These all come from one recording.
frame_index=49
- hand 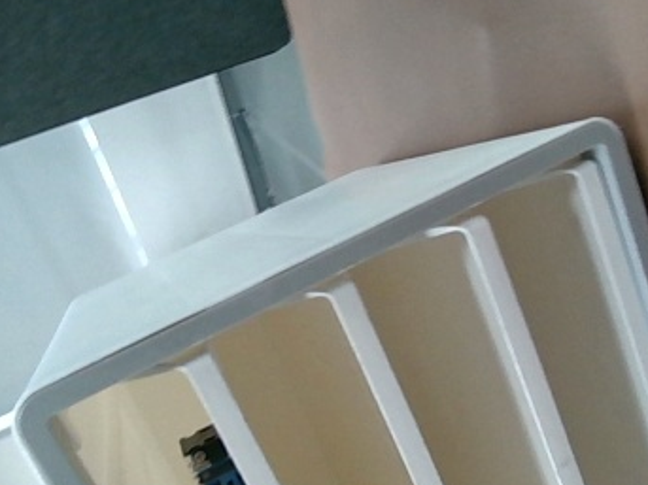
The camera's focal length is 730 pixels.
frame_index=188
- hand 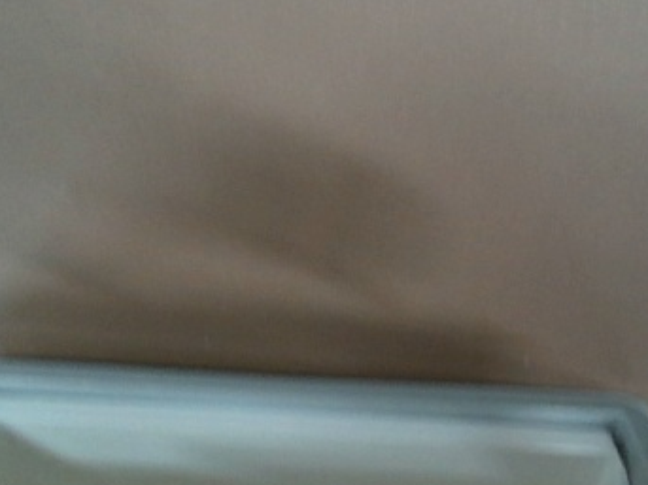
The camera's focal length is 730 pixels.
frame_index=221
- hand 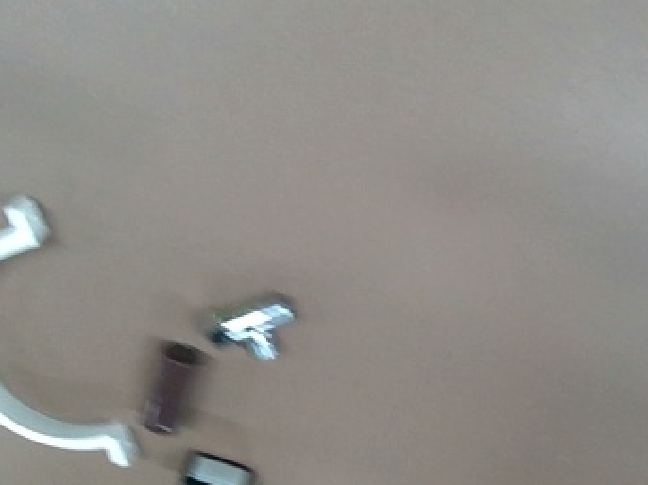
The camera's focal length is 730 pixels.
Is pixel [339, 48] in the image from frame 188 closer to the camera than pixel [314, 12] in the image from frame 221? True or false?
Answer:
True
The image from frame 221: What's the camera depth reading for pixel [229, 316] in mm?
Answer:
Roughly 513 mm
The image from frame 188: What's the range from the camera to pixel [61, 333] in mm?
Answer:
Roughly 295 mm
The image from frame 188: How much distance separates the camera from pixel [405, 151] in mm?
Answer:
Roughly 242 mm
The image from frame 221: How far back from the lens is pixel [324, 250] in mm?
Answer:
Roughly 507 mm
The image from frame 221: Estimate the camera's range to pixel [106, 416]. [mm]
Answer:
Roughly 550 mm
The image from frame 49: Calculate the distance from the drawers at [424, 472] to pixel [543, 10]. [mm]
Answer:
Roughly 238 mm
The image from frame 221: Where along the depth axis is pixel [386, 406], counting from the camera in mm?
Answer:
Roughly 537 mm
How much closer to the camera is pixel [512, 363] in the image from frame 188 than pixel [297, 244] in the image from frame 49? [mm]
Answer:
70 mm
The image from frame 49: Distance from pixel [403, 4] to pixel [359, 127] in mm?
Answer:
Roughly 177 mm
